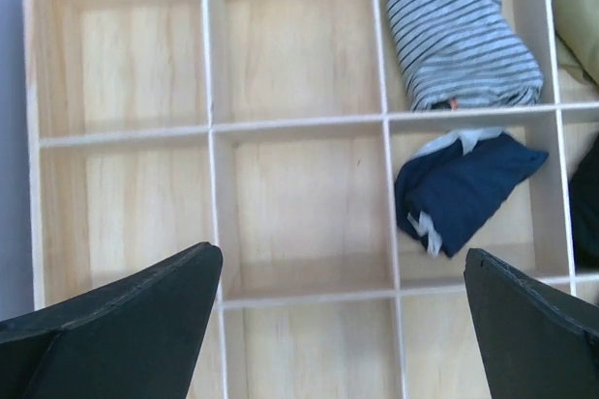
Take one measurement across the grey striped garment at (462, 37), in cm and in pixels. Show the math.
Physical size ~ 7.7 cm
Endpoints: (395, 41), (516, 35)
Apparent size = sqrt((516 - 395)**2 + (41 - 35)**2) = 121 px
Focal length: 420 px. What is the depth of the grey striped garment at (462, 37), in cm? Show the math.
Distance = focal length * physical size / apparent size = 420 * 7.7 / 121 = 26.7 cm
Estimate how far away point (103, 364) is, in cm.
8.3
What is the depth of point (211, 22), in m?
0.269
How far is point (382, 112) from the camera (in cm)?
26.2
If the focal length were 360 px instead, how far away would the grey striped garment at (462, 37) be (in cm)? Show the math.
Distance = focal length * physical size / apparent size = 360 * 7.7 / 121 = 22.9 cm
